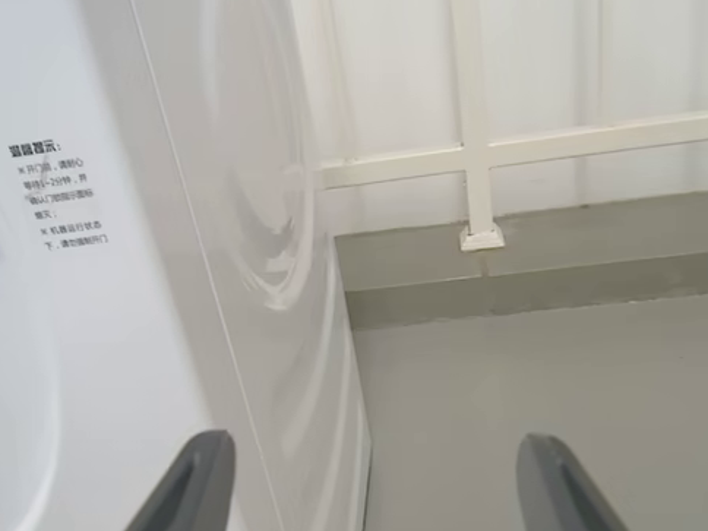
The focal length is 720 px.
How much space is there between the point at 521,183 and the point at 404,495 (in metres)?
0.750

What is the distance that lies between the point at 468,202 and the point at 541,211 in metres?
0.217

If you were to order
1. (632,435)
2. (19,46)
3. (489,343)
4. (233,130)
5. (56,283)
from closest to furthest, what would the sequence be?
(19,46) → (56,283) → (233,130) → (632,435) → (489,343)

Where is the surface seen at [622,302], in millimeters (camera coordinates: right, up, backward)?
(422, -58, -1147)

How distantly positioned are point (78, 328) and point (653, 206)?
3.929 feet

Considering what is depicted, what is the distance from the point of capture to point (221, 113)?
43.6 cm

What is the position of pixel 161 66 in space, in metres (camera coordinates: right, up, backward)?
(-0.089, 0.090, -0.350)

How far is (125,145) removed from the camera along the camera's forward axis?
30.7 cm

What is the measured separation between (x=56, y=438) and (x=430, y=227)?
105.1 centimetres

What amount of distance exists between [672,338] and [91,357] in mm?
895

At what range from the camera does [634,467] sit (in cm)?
78.6

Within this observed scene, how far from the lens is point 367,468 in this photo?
846mm

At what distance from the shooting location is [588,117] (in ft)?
4.061

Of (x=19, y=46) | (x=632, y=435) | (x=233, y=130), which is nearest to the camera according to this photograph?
(x=19, y=46)

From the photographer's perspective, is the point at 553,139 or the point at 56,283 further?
the point at 553,139

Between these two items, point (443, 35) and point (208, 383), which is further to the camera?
point (443, 35)

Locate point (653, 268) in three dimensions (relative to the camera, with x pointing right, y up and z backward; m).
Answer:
(0.461, -0.005, -1.130)

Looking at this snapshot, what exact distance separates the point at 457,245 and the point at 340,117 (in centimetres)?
29.5

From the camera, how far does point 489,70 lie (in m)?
1.231

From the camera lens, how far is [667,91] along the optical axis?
120.5 cm

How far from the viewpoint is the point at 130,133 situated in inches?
12.28

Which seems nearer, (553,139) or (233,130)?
(233,130)

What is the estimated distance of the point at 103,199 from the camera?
0.312 metres
